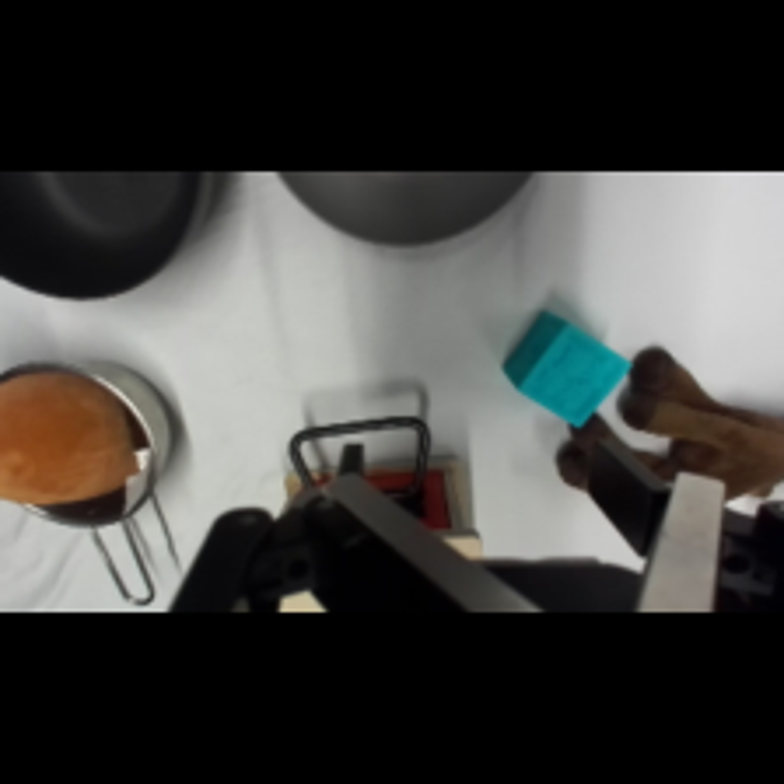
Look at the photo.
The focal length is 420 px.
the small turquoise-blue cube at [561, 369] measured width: 6.9 cm
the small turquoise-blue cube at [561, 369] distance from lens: 28.5 cm
